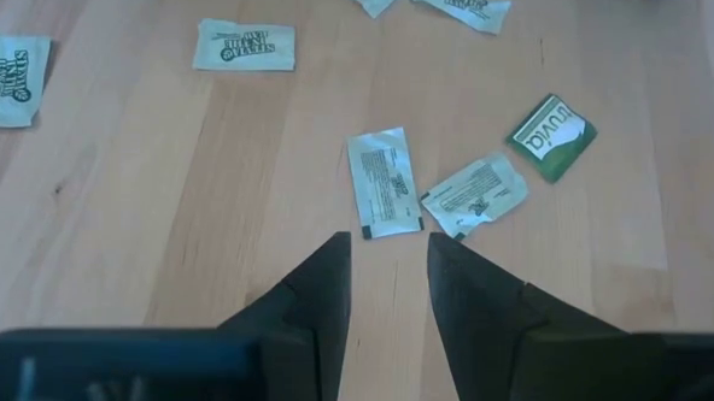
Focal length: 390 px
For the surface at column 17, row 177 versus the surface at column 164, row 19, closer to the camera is the surface at column 17, row 177.
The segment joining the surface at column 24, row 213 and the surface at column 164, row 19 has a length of 14.1 cm.
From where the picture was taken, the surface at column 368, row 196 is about 22.2 cm away.
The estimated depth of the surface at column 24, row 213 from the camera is 20.2 cm.
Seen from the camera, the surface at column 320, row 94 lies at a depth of 24.1 cm.
